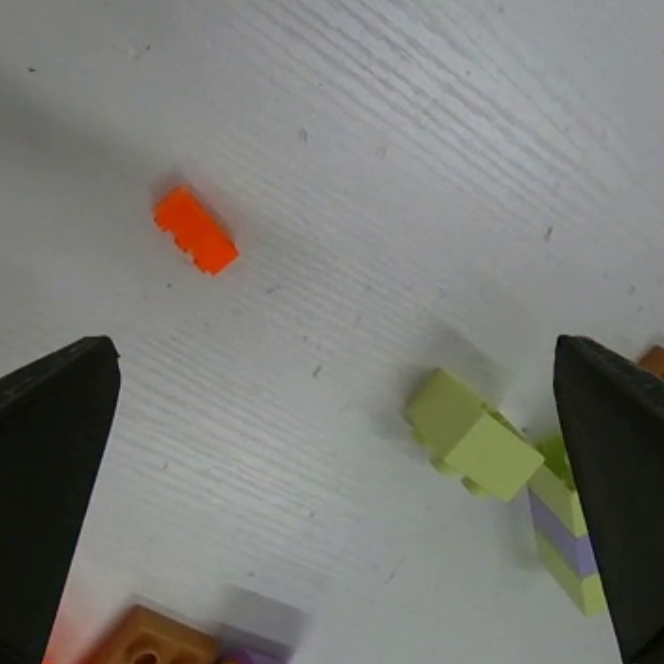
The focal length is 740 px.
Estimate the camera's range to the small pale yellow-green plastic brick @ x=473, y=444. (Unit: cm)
The z-distance from the camera to the small pale yellow-green plastic brick @ x=473, y=444 is 22.0 cm.
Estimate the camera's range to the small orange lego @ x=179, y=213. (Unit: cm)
The z-distance from the camera to the small orange lego @ x=179, y=213 is 19.6 cm.
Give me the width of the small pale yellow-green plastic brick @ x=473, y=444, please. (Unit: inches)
The small pale yellow-green plastic brick @ x=473, y=444 has a width of 1.0 in.
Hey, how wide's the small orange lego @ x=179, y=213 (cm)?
The small orange lego @ x=179, y=213 measures 1.2 cm across.
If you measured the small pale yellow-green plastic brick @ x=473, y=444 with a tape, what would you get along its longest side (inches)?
Lengthwise, the small pale yellow-green plastic brick @ x=473, y=444 comes in at around 1.7 in.
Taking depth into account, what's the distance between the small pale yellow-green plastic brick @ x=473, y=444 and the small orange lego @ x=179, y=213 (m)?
distance from the small pale yellow-green plastic brick @ x=473, y=444 to the small orange lego @ x=179, y=213 is roughly 0.109 m
